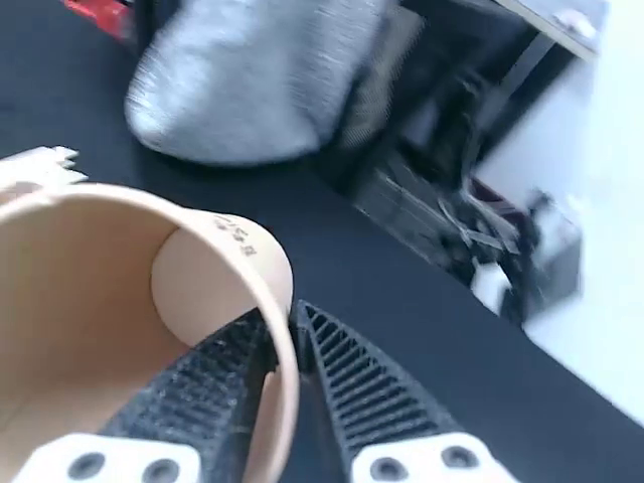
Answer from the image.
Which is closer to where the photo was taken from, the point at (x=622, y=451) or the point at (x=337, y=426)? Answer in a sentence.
The point at (x=337, y=426) is closest.
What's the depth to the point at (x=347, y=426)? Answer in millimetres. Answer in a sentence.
It's about 87 mm away.
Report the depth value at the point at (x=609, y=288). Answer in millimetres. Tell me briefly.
901 mm from the camera.
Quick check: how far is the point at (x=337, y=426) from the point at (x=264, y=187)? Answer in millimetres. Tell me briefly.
roughly 395 mm
